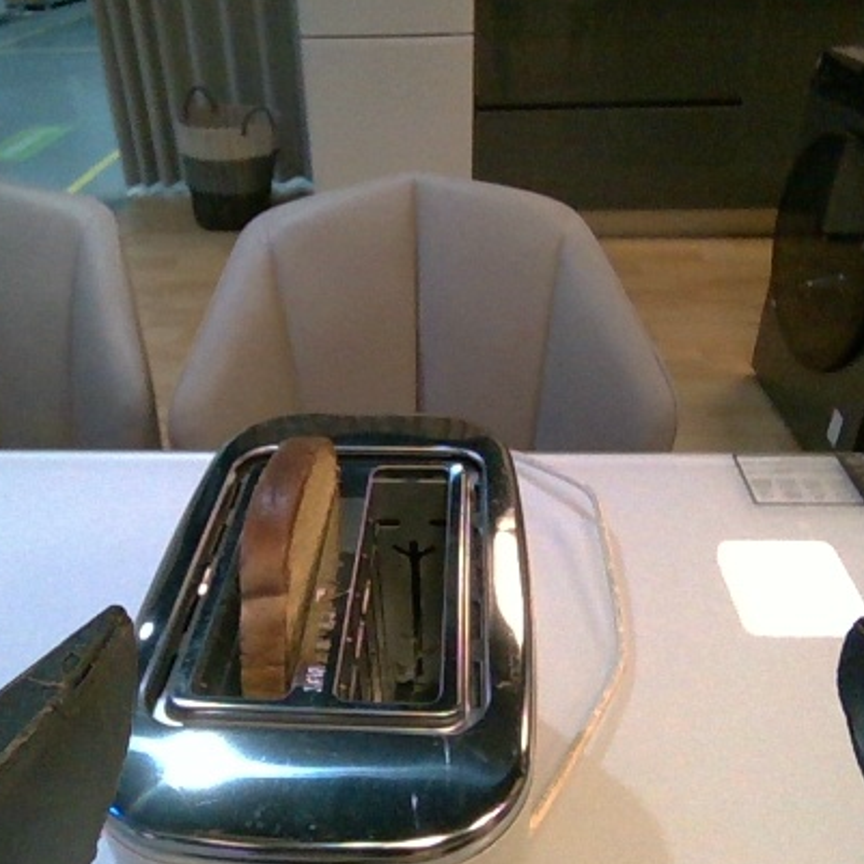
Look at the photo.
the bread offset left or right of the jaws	5.4 cm to the left.
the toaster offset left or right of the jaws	3.4 cm to the left.
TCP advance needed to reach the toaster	10.1 cm.
